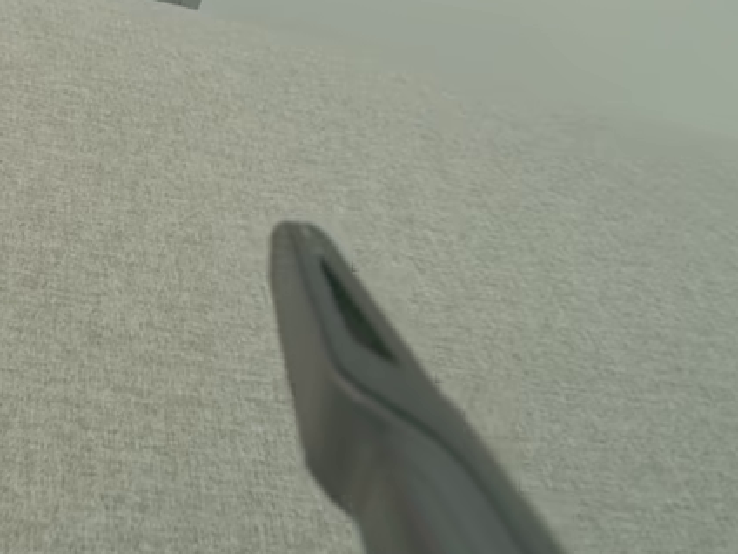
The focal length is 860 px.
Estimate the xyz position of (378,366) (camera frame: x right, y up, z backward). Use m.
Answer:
(0.001, -0.008, -0.086)

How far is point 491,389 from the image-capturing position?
0.280m

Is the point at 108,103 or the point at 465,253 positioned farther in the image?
the point at 465,253

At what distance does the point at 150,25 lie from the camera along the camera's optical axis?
15.25 inches

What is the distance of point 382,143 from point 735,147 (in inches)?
11.42

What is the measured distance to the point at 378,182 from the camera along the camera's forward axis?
34.3 cm

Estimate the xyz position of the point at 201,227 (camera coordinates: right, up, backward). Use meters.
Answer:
(-0.052, 0.016, -0.274)

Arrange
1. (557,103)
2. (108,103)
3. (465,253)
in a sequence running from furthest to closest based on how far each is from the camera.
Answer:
(557,103), (465,253), (108,103)

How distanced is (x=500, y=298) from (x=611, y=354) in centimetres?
3.9

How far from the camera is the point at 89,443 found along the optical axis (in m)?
0.198

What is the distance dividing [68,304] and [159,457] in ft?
0.164

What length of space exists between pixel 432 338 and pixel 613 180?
194mm

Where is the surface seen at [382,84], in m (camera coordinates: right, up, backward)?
(0.007, 0.094, -0.433)

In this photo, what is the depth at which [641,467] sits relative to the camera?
287mm

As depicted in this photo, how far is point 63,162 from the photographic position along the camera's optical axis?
0.873 ft

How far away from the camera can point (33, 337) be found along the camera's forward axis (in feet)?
0.688

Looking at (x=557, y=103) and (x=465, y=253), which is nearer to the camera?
(x=465, y=253)

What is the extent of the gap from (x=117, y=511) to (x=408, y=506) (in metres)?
0.133

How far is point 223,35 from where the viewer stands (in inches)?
16.27

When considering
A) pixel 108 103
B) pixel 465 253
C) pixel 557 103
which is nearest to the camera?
pixel 108 103

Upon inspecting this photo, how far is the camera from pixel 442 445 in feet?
0.262

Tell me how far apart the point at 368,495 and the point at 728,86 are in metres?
0.999
